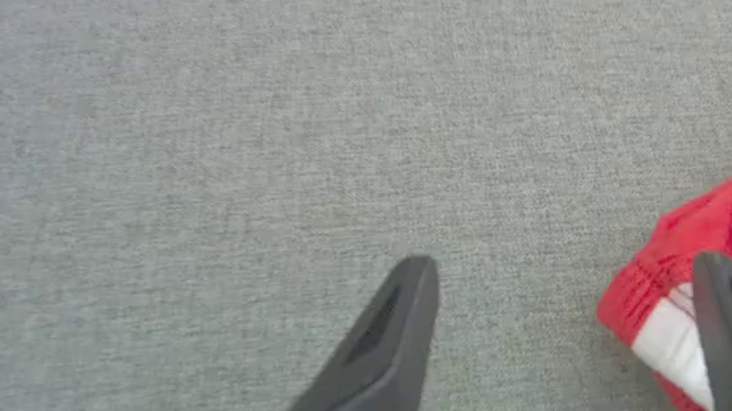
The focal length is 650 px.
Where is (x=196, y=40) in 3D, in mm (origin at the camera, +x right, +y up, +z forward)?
(-49, 50, 216)

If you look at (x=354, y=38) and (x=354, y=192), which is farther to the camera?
(x=354, y=38)

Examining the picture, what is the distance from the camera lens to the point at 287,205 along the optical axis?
7.01 inches

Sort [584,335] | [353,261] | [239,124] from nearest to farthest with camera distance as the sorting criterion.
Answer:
[584,335] → [353,261] → [239,124]

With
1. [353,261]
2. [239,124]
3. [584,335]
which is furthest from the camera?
[239,124]

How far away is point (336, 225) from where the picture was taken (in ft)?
0.567

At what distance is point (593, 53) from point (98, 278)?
0.148 meters

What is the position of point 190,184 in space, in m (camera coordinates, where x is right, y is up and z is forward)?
(-0.044, 0.006, 0.187)

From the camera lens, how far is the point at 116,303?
172 mm

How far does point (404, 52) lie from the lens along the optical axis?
20.1cm

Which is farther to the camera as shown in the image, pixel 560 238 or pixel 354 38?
pixel 354 38

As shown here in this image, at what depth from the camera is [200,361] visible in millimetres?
161

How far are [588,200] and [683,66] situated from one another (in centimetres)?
6.0

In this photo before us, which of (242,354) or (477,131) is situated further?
(477,131)

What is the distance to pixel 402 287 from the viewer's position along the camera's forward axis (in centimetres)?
10.0

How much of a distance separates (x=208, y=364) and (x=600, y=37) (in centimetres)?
14.5

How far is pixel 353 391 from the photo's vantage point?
0.265 ft

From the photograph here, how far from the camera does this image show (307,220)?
0.175 m

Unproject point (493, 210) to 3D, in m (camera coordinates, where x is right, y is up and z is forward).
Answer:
(0.033, -0.001, 0.167)

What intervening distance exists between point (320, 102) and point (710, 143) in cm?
11.2

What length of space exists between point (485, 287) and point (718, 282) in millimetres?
75

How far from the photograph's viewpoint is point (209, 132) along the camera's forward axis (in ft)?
0.640

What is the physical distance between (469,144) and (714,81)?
79 mm
